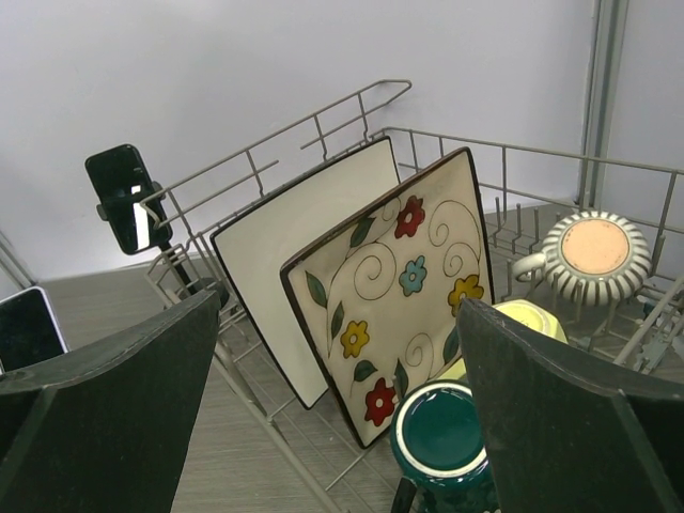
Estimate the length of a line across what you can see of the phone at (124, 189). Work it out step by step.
Physical size ~ 14.5 cm
Opposite edges: (108, 150), (148, 247)
Size in pixels = sqrt((148 - 108)**2 + (247 - 150)**2) = 105 px
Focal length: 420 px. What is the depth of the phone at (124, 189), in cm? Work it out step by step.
Distance = focal length * physical size / size in pixels = 420 * 14.5 / 105 = 58.0 cm
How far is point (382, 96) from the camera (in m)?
0.68
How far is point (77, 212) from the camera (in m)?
0.86
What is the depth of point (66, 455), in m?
0.07
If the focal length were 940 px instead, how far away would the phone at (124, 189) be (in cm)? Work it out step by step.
Distance = focal length * physical size / size in pixels = 940 * 14.5 / 105 = 129.8 cm
